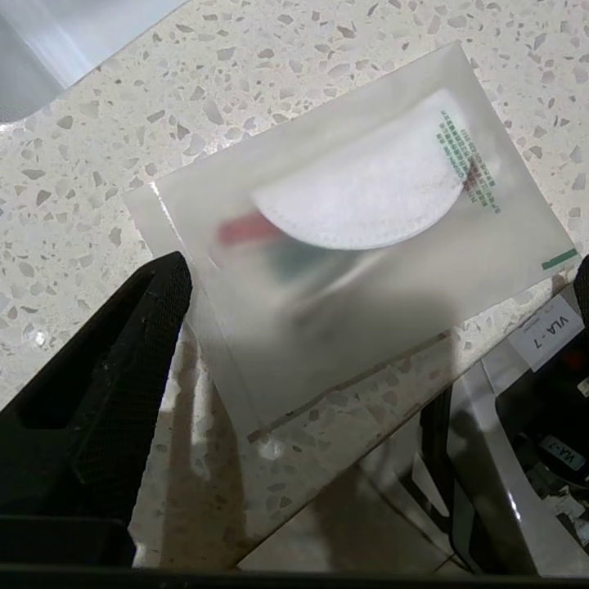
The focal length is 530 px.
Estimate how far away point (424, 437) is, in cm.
89.9
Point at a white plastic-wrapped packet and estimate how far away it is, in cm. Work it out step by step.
Position in the image: (360, 226)
Edge pixels: (294, 118), (410, 349)
Size in the image = sqrt((410 - 294)^2 + (349 - 118)^2) = 258 px
Physical size: about 6.9 cm
Distance from the camera = focal length * physical size / size in the image = 530 * 6.9 / 258 = 14.2 cm
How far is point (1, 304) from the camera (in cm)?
13.9
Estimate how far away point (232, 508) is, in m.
0.134
